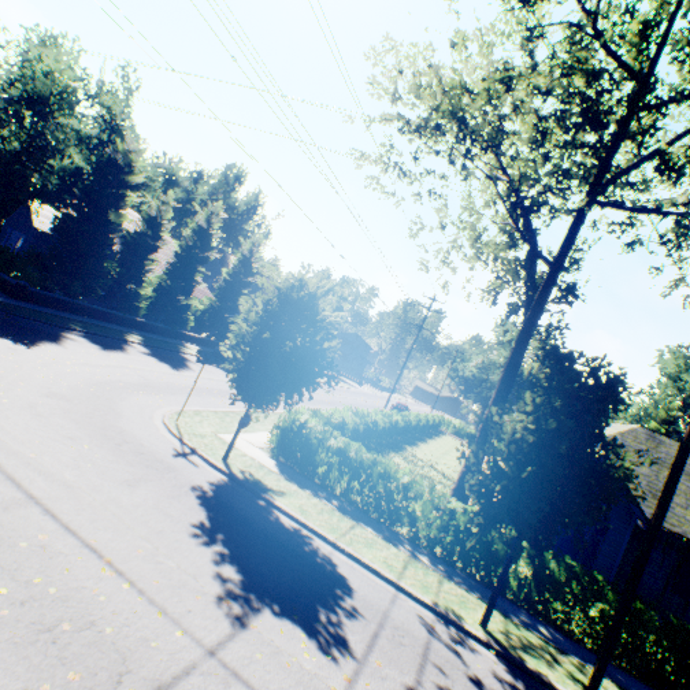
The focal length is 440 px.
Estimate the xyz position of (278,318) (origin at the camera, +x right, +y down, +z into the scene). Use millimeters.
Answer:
(-1917, -806, 12583)

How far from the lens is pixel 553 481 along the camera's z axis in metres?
10.5

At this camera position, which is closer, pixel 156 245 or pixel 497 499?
pixel 497 499

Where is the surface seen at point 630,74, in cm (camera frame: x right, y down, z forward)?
(868, -824, 1275)

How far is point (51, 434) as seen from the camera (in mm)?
10247

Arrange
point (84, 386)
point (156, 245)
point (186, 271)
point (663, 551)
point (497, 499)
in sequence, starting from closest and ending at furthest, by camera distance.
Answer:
1. point (497, 499)
2. point (84, 386)
3. point (663, 551)
4. point (156, 245)
5. point (186, 271)

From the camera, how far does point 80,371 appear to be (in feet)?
51.0

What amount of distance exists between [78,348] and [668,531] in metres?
26.9

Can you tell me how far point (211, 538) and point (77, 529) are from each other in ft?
8.35

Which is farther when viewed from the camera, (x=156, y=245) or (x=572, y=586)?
(x=156, y=245)

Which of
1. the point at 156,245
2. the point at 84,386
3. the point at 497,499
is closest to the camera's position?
the point at 497,499

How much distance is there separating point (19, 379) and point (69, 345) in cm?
630

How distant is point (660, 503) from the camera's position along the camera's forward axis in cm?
997

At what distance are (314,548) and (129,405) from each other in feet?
25.6

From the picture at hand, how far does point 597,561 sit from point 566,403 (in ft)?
47.4

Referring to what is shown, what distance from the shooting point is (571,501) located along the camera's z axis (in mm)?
11076

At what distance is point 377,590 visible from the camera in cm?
1034

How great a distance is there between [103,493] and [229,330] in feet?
104

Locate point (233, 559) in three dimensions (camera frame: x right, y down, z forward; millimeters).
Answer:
(-2177, 4134, 8864)

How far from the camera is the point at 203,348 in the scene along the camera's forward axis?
114 feet

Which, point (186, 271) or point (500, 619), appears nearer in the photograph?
point (500, 619)

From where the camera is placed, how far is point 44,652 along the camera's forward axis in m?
5.29

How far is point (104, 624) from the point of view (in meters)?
6.03
